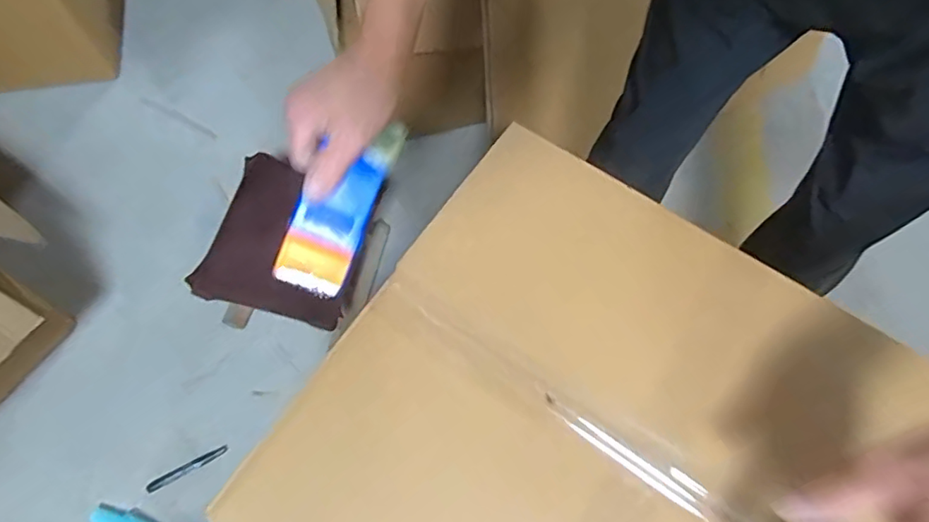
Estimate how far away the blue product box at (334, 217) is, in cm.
46.9
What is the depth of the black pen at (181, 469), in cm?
96.0
